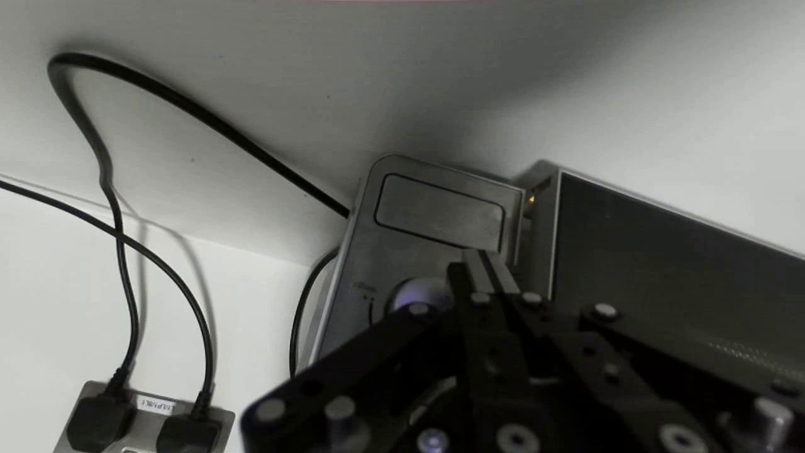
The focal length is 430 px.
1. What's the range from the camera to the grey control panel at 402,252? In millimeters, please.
The camera is separated from the grey control panel at 402,252 by 190 mm.
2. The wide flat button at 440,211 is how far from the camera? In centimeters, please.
From where the picture was taken, the wide flat button at 440,211 is about 20.2 cm away.
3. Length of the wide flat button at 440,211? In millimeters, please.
The object referred to as the wide flat button at 440,211 is roughly 60 mm long.
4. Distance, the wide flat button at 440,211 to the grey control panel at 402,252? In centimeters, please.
The 3D distance between the wide flat button at 440,211 and the grey control panel at 402,252 comes to 2.8 cm.
